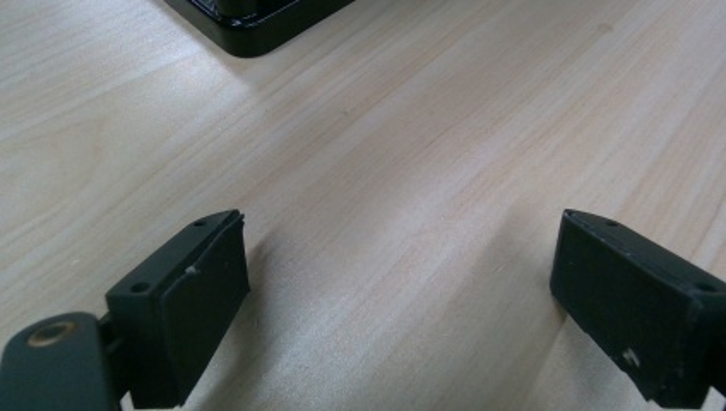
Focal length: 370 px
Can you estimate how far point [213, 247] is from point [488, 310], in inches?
3 in.
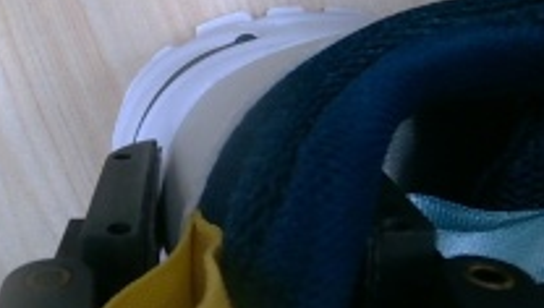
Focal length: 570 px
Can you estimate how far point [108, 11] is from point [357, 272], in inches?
4 in.
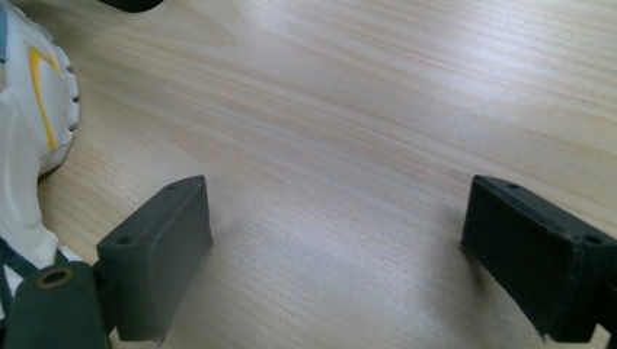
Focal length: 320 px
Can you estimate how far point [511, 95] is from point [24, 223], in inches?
7 in.
